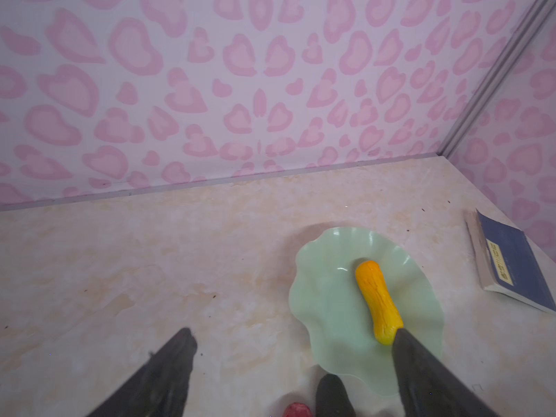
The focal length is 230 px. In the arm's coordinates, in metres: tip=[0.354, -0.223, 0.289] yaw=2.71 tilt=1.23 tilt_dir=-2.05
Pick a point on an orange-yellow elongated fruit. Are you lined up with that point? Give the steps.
Orange-yellow elongated fruit: at (380, 299)
Where the gripper would land if lowered straight down: (261, 412)
Gap right in the picture ~ 0.166 m
Gap up in the picture ~ 0.120 m
Picture right, in the arm's axes = (cos(yaw), sin(yaw)) = (cos(2.71), sin(2.71)) = (-0.908, 0.418)
Picture up, in the arm's axes = (-sin(yaw), cos(yaw)) = (-0.418, -0.908)
Move = gap right * picture right + gap up * picture up = 0.166 * (-0.908, 0.418) + 0.120 * (-0.418, -0.908) = (-0.201, -0.040) m
Target = tip + move = (0.354, -0.223) + (-0.201, -0.040) = (0.153, -0.263) m
Length of the move = sqrt((-0.201)**2 + (-0.040)**2) = 0.205 m
Lined up (within 0.02 m)? 0.205 >= 0.02, so no
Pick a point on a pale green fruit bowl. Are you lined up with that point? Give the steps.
Pale green fruit bowl: at (329, 299)
Where the gripper would land if lowered straight down: (261, 412)
Gap right in the picture ~ 0.101 m
Gap up in the picture ~ 0.136 m
Picture right, in the arm's axes = (cos(yaw), sin(yaw)) = (cos(2.71), sin(2.71)) = (-0.908, 0.418)
Picture up, in the arm's axes = (-sin(yaw), cos(yaw)) = (-0.418, -0.908)
Move = gap right * picture right + gap up * picture up = 0.101 * (-0.908, 0.418) + 0.136 * (-0.418, -0.908) = (-0.149, -0.081) m
Target = tip + move = (0.354, -0.223) + (-0.149, -0.081) = (0.205, -0.304) m
Length of the move = sqrt((-0.149)**2 + (-0.081)**2) = 0.170 m
Lined up (within 0.02 m)? 0.170 >= 0.02, so no
